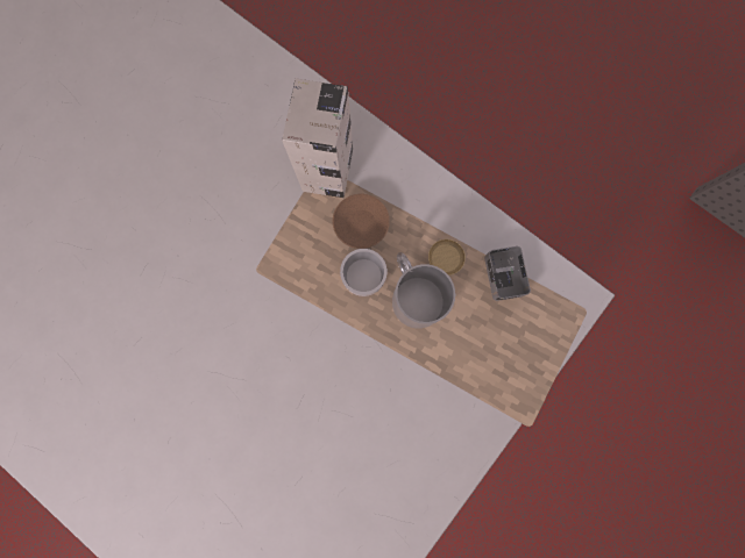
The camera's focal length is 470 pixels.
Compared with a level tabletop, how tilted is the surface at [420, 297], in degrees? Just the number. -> 0
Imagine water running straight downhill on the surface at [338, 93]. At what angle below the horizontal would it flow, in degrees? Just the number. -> 0
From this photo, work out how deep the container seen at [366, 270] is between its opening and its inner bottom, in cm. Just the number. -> 4.5
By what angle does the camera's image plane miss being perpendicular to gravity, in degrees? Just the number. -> 10
